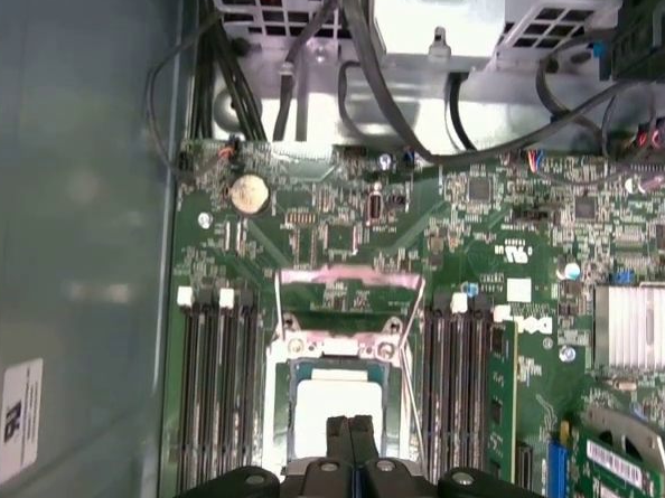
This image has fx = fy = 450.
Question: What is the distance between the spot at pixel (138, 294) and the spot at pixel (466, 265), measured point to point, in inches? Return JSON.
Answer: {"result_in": 6.5}

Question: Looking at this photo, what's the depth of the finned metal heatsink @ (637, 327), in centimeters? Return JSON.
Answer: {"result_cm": 23.1}

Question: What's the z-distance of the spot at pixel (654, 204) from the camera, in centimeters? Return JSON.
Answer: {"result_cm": 24.6}

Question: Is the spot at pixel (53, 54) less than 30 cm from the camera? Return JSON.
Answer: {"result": true}

